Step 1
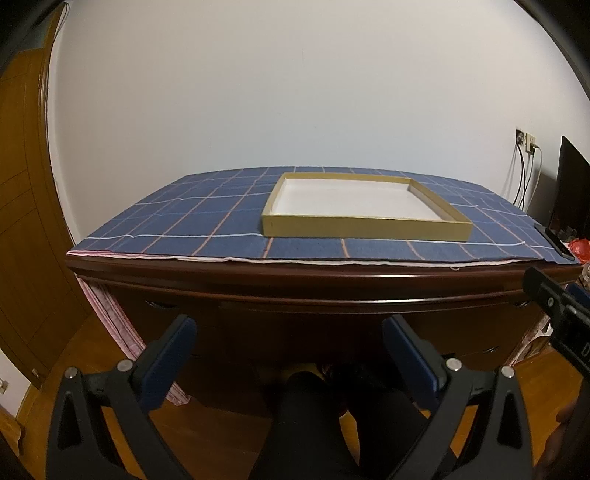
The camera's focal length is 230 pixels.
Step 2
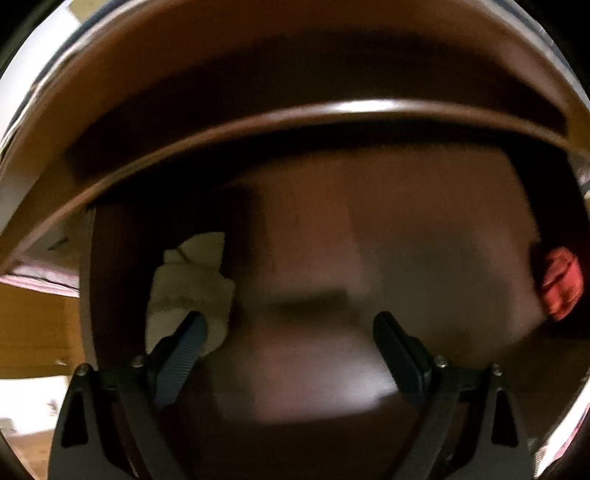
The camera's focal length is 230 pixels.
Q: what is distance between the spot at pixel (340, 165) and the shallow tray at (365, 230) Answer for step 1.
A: 473 mm.
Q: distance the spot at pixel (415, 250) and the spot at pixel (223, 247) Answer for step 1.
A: 232 mm.
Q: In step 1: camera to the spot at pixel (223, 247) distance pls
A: 267 mm.
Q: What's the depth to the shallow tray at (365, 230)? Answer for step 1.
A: 267 mm.
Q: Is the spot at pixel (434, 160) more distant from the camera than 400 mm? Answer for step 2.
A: No.
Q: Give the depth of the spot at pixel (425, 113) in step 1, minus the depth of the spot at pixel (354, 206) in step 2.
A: 372 mm.
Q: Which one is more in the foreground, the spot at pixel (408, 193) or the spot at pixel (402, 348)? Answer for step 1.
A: The spot at pixel (402, 348).
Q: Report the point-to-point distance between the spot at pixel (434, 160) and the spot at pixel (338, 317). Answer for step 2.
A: 171 mm.
